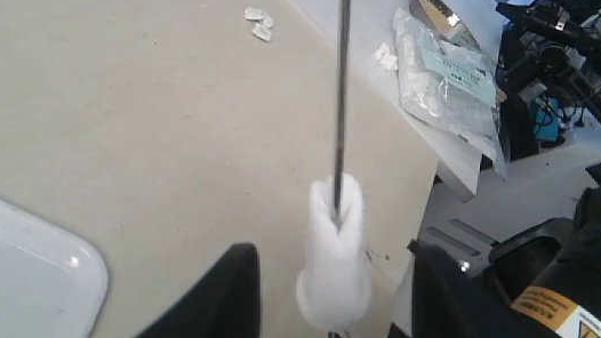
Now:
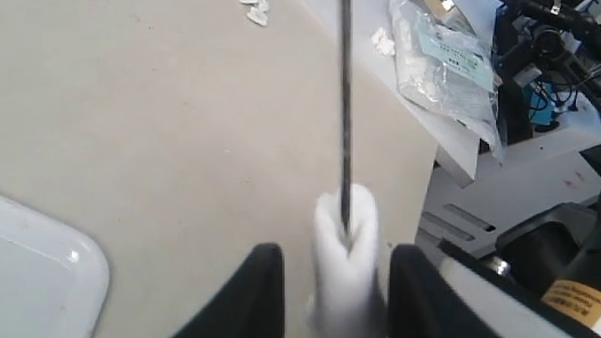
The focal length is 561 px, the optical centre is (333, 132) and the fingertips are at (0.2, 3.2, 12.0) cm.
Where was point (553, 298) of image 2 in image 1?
[522, 303]
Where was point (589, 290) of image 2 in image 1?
[556, 296]
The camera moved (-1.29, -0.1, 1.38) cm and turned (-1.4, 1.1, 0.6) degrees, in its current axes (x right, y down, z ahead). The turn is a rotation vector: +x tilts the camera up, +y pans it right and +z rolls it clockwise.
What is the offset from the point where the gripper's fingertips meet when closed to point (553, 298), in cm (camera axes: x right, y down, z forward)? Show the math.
In image 1: (522, 303)
Lens distortion: small
With the camera's turn undone = (522, 303) rotated by (1.4, -1.1, -0.6) degrees = (510, 285)
Disparity in x = 510 - 553 = -43 px
Pixels from centre = 510 - 333 = 177 px
Depth = (focal length * move right - pixels from centre * move ahead) / disparity = (561 * (-1.29) - 177 * 1.38) / (-43) = (-723.69 - 244.26) / (-43) = -967.95 / (-43) = 22.5 cm
Right of the camera = (x - centre x) * depth / focal length = (553 - 333) * 22.5 / 561 = 8.8 cm
Down from the camera = (y - centre y) * depth / focal length = (298 - 132) * 22.5 / 561 = 6.7 cm
From the fingertips = (right, down, depth) - fingertips = (8.8, 6.7, 22.5) - (0.2, 3.2, 12.0) = (8.6, 3.5, 10.5) cm
Between the fingers? no
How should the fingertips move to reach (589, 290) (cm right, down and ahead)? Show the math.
In image 1: (556, 296)
Lens distortion: small
With the camera's turn undone = (556, 296) rotated by (1.4, -1.1, -0.6) degrees = (544, 278)
Disparity in x = 544 - 589 = -45 px
Pixels from centre = 544 - 333 = 211 px
Depth = (focal length * move right - pixels from centre * move ahead) / disparity = (561 * (-1.29) - 211 * 1.38) / (-45) = (-723.69 - 291.18) / (-45) = -1014.87 / (-45) = 22.6 cm
Right of the camera: about 10.2 cm
Down from the camera: about 6.3 cm
From the fingertips = (right, down, depth) - fingertips = (10.2, 6.3, 22.6) - (0.2, 3.2, 12.0) = (10.0, 3.1, 10.6) cm
Between the fingers? no
